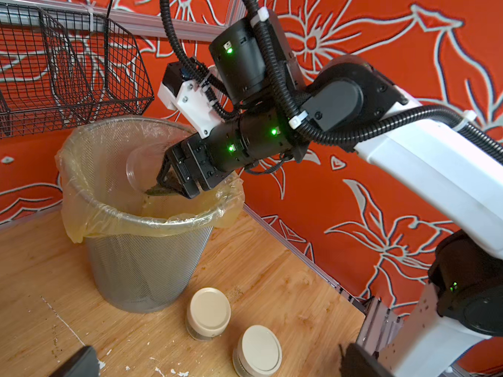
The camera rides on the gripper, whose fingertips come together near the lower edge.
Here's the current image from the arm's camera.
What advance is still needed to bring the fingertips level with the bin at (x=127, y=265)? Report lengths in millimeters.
259
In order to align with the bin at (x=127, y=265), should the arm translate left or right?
left
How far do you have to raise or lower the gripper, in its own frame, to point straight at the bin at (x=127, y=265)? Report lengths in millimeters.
down: 158
